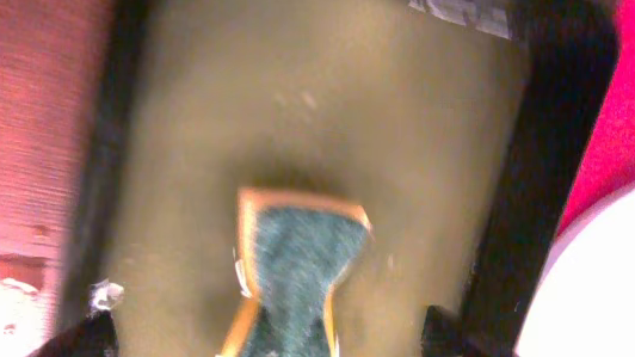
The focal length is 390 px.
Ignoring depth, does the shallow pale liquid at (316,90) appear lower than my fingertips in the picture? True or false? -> false
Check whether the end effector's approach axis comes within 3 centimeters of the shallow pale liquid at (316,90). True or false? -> false
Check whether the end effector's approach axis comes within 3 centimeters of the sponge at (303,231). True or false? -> true
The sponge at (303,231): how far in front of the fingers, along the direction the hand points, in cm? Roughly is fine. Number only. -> 7
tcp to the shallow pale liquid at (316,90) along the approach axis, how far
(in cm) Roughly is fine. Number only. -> 11
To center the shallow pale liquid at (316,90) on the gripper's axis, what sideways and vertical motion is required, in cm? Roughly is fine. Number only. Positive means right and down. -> (2, -4)
